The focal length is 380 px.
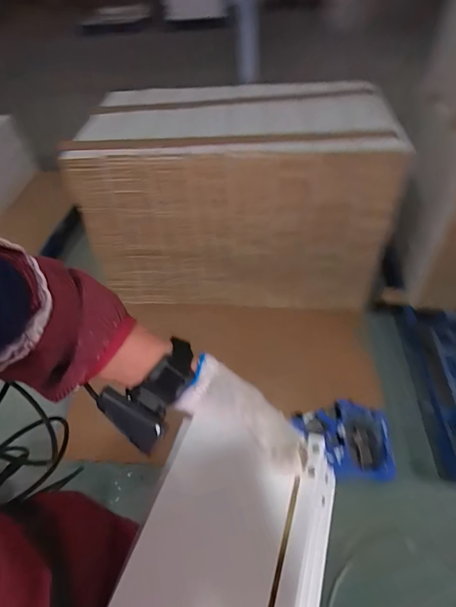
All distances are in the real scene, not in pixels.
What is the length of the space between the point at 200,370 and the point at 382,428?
0.90 m

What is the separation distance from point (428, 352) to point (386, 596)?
2.369 feet

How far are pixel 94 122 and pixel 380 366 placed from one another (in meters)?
1.33

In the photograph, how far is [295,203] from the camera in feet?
3.77

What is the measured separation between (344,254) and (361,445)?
24.57 inches

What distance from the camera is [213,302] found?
146.5 cm

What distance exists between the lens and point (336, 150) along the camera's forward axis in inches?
39.21

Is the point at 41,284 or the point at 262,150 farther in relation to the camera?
the point at 262,150

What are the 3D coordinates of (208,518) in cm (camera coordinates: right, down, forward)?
(-1.5, 16.2, 28.3)

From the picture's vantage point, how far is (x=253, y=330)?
57.44 inches

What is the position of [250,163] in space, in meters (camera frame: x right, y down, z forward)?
(0.062, -0.381, 1.021)

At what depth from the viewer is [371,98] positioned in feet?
3.82

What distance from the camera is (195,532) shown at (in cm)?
27.9

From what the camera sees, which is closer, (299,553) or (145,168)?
(299,553)

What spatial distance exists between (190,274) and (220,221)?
250 millimetres

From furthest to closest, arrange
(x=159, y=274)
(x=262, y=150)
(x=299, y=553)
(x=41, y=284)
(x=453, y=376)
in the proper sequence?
(x=159, y=274) → (x=453, y=376) → (x=262, y=150) → (x=41, y=284) → (x=299, y=553)

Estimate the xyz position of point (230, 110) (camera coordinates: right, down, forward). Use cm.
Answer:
(0.9, -62.2, 121.2)

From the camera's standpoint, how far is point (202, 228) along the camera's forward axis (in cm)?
122.1

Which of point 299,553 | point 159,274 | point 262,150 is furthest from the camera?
point 159,274

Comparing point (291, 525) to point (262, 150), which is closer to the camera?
point (291, 525)

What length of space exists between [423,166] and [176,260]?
0.91 meters

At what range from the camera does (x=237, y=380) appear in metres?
0.35

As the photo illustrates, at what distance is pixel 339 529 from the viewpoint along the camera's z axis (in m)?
1.01
